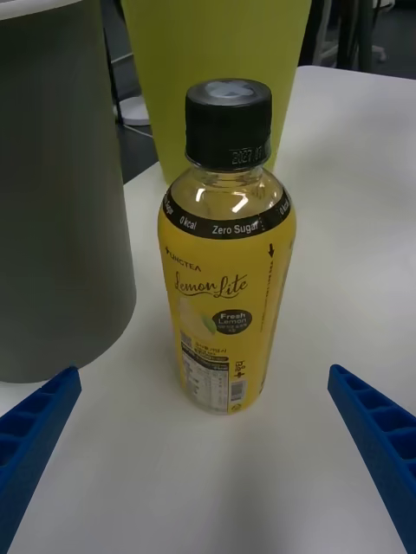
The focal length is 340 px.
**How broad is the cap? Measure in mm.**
29 millimeters

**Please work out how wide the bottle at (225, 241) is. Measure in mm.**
58 millimeters

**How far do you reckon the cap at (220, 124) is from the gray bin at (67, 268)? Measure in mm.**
138 millimeters

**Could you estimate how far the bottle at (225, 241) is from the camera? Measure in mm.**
129 millimeters

